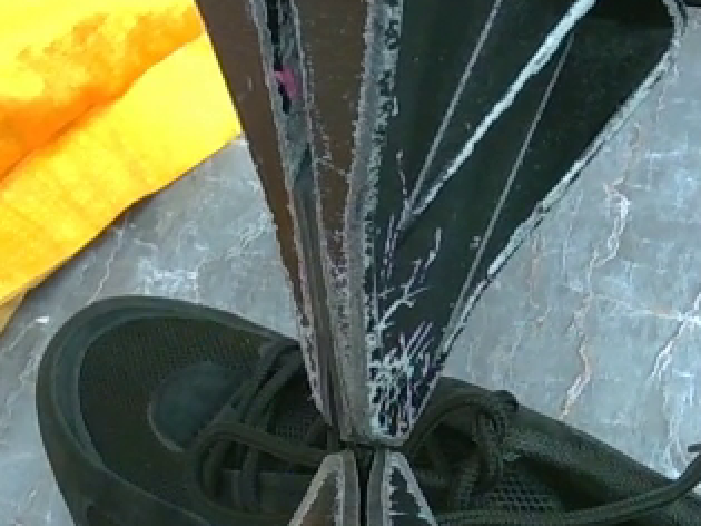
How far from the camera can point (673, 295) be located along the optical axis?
0.337 m

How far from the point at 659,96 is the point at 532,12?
0.306m

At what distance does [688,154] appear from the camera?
1.246 ft

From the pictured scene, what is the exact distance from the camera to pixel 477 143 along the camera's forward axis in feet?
0.433

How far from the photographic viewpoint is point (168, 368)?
254mm

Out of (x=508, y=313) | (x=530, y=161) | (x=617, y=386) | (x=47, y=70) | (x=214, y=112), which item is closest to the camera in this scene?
(x=530, y=161)

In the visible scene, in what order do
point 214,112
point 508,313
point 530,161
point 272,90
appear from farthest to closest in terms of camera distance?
point 214,112 → point 508,313 → point 530,161 → point 272,90

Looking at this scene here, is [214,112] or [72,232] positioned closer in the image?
[72,232]

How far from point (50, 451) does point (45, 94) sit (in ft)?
0.516

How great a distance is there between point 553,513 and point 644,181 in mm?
221

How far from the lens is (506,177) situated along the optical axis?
0.140m

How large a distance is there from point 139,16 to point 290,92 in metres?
0.297

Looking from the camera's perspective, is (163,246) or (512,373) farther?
(163,246)

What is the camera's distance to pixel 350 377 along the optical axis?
0.429 ft

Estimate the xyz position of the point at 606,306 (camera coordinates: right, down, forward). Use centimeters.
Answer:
(9.9, 1.7, 33.6)

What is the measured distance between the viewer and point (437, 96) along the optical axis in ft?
0.400

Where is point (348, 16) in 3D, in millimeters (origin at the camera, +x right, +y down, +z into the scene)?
(0, -27, 100)

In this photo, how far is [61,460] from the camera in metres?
0.263

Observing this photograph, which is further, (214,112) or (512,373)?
(214,112)

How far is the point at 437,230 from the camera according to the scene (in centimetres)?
13.2

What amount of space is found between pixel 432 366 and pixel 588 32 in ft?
0.188

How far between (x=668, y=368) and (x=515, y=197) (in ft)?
0.671

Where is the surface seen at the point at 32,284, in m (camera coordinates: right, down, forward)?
(-0.127, 0.009, 0.354)
